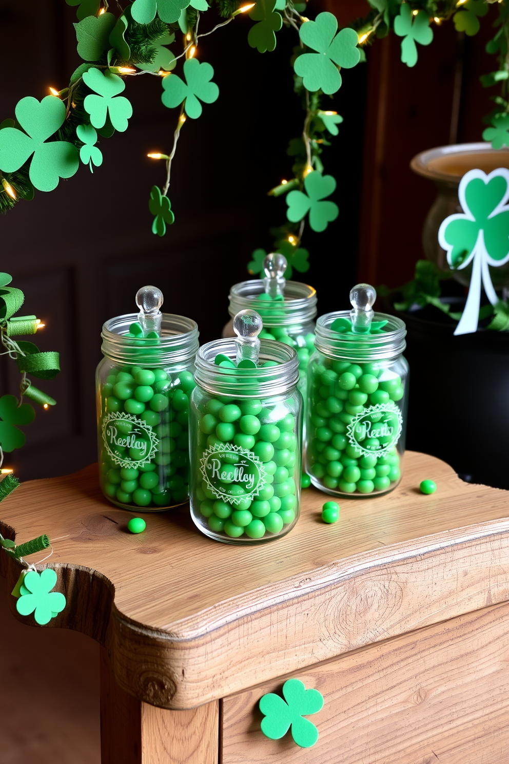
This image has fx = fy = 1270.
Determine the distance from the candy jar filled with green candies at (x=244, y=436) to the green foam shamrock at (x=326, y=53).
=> They're about 12.2 inches apart.
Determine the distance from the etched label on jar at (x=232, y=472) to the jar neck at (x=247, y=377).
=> They're about 2.8 inches apart.
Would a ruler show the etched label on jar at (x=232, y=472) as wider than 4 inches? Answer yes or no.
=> no
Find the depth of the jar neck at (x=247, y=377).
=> It's roughly 37.4 inches from the lens.
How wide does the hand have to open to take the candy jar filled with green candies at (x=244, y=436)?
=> That'd be about 3.3 inches.
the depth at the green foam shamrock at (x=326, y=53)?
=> It's roughly 39.3 inches from the lens.
